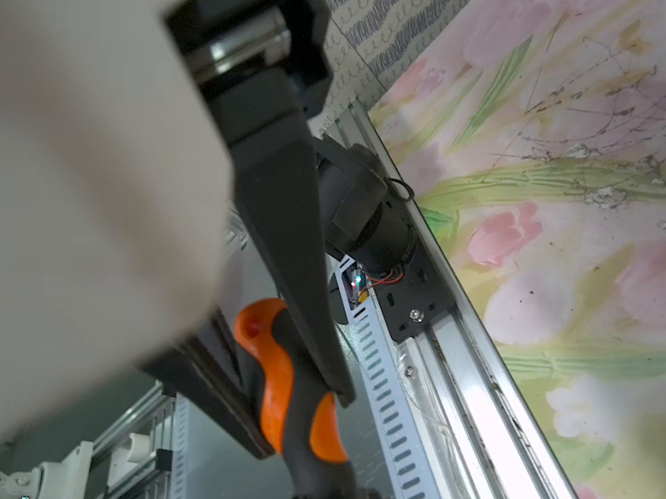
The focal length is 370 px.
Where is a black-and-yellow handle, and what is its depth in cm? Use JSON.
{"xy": [297, 418], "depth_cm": 10.5}
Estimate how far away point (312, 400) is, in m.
0.108
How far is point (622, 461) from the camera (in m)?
0.232
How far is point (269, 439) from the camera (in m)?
0.110
